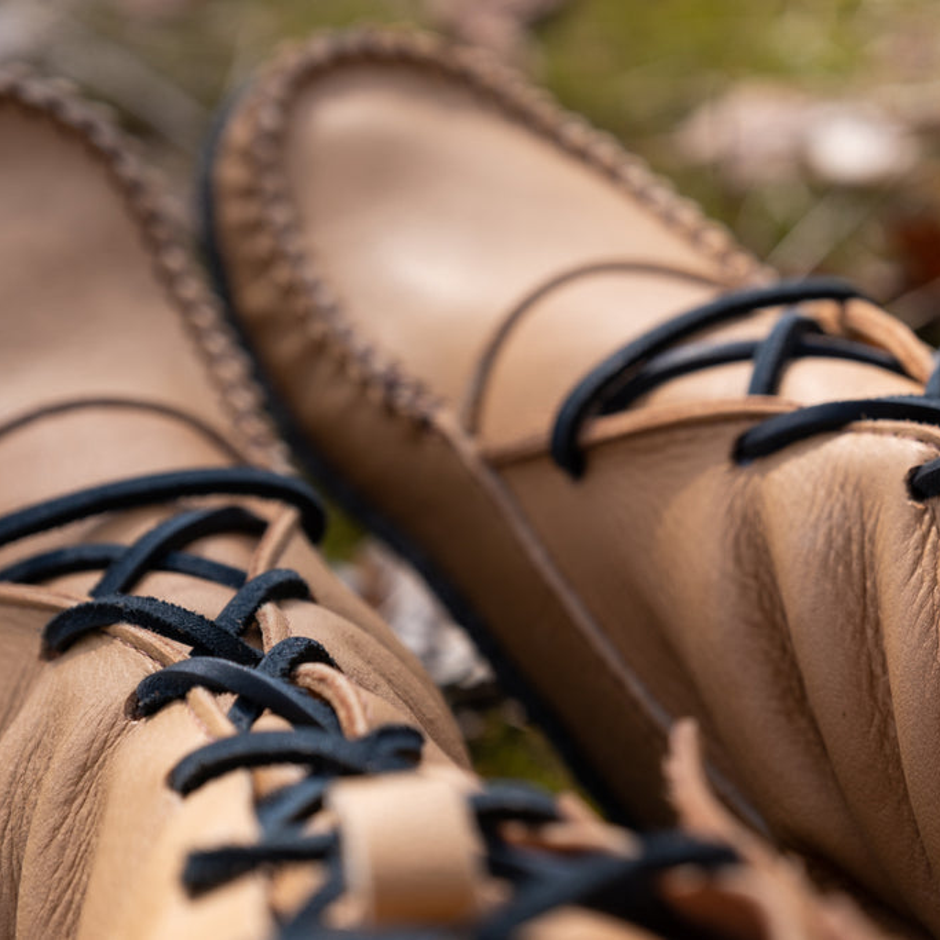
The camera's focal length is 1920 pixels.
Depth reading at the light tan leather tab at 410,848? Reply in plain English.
From the viewpoint of this photo, the light tan leather tab at 410,848 is 259 mm away.
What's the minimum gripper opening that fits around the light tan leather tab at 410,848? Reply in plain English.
In reality, the light tan leather tab at 410,848 is 21 mm wide.
